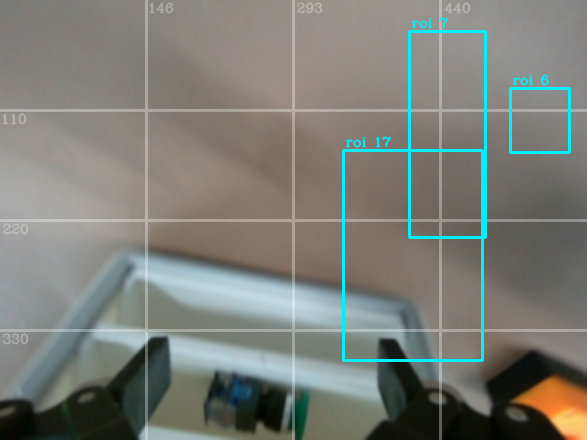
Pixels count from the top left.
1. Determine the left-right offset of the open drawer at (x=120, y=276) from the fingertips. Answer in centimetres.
14.3 cm to the left
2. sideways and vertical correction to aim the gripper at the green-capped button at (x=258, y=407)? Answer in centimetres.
1.9 cm to the left, 8.7 cm down
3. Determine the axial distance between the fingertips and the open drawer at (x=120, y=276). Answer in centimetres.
14.4 cm
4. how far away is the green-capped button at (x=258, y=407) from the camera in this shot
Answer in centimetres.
27.0 cm
